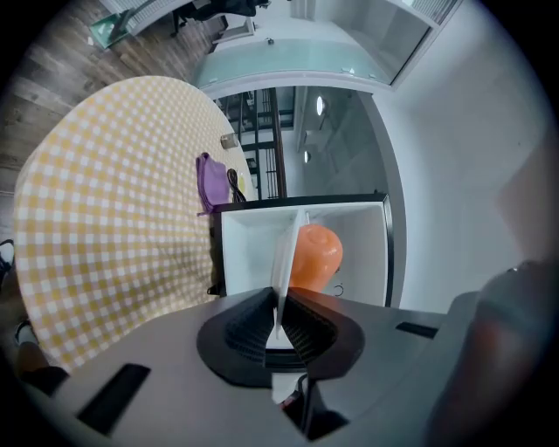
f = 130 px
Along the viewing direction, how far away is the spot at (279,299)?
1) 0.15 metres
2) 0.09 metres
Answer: 2
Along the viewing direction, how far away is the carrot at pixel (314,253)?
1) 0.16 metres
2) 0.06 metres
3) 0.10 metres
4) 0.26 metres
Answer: 3
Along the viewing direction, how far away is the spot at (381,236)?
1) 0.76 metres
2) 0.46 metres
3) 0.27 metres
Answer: 3
